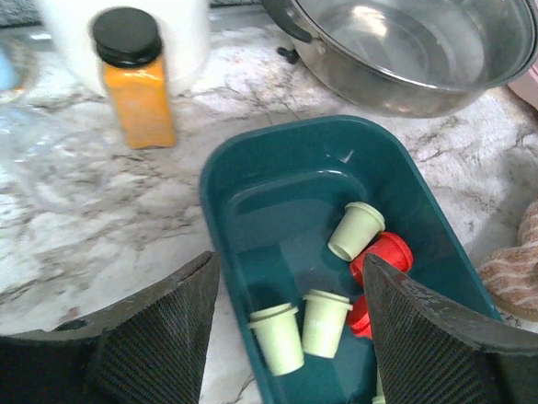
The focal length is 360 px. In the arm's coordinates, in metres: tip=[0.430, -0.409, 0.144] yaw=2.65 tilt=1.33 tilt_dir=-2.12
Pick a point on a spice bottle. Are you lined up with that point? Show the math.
Spice bottle: at (130, 47)
Going straight down, the gripper lands at: (253, 312)
Gap right in the picture ≈ -0.092 m
Gap up in the picture ≈ 0.146 m
Picture right, in the arm's axes = (cos(yaw), sin(yaw)) = (cos(2.65), sin(2.65)) = (-0.882, 0.472)
Picture up, in the arm's axes = (-sin(yaw), cos(yaw)) = (-0.472, -0.882)
Move = gap right × picture right + gap up × picture up = -0.092 × (-0.882, 0.472) + 0.146 × (-0.472, -0.882) = (0.012, -0.172) m
Goal = tip + move = (0.430, -0.409) + (0.012, -0.172) = (0.442, -0.581) m
Length of the move = √(0.012² + (-0.172)²) = 0.172 m
Lined up (within 0.02 m)? 0.172 ≥ 0.02, so no
